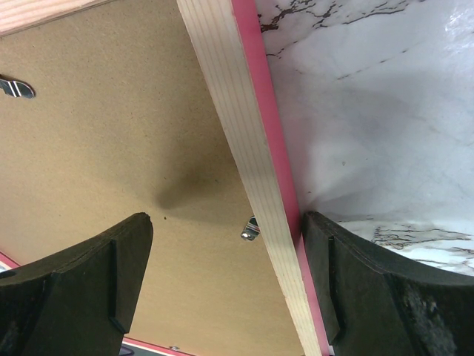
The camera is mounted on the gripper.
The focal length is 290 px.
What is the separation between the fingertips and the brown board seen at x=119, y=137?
2.5 inches.
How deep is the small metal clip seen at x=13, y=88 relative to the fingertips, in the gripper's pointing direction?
1.3 inches.
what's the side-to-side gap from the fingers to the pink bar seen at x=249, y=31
Right 0.4 inches.
